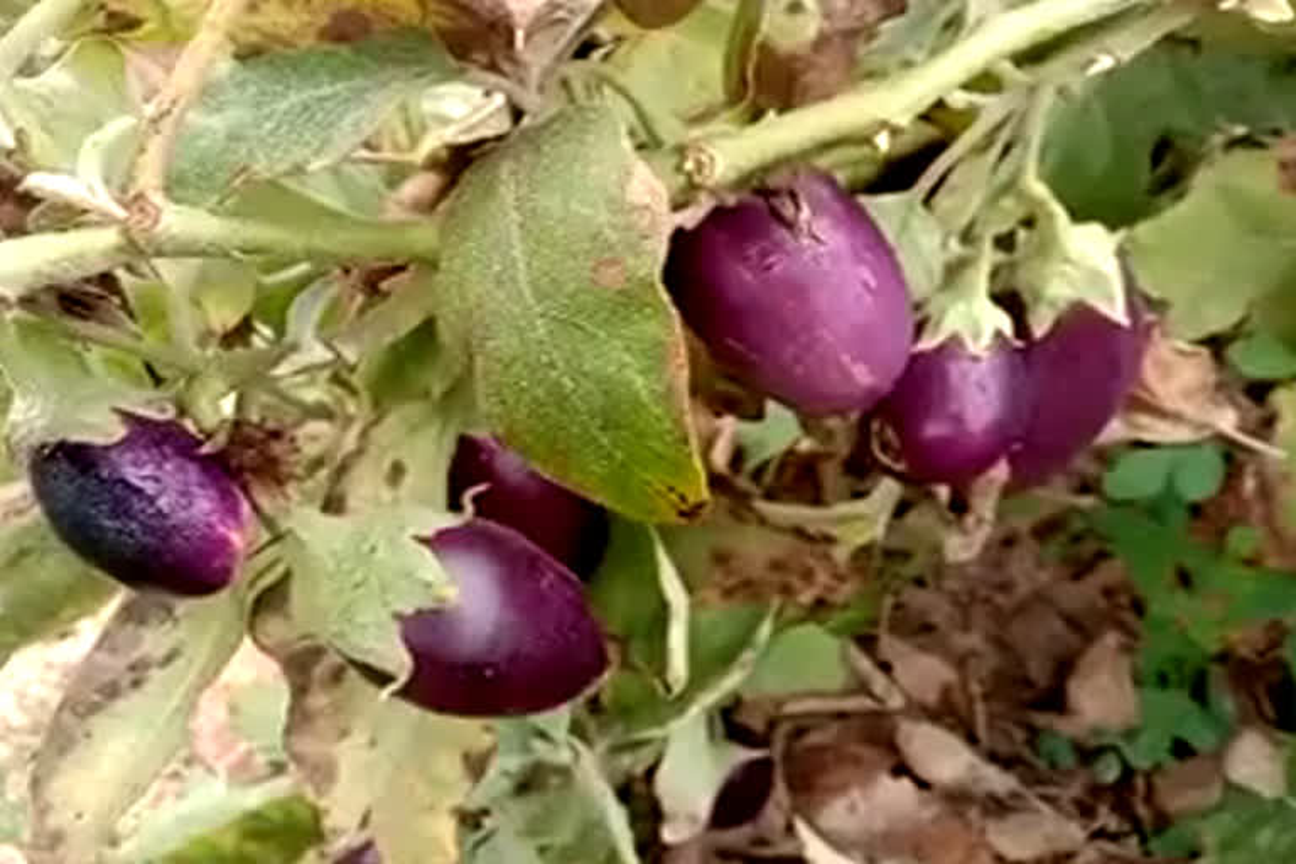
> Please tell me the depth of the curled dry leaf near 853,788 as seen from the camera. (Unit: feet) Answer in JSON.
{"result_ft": 6.5}
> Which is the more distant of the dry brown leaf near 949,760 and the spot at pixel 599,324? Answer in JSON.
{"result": "dry brown leaf near 949,760"}
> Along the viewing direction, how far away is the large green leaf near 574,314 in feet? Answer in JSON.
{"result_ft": 4.1}
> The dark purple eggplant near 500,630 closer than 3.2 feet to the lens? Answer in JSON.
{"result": false}
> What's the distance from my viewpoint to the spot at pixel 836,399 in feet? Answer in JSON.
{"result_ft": 4.5}
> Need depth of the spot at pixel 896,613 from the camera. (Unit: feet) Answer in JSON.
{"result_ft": 6.5}
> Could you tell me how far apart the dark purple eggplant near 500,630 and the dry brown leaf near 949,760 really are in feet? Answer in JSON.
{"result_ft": 2.2}
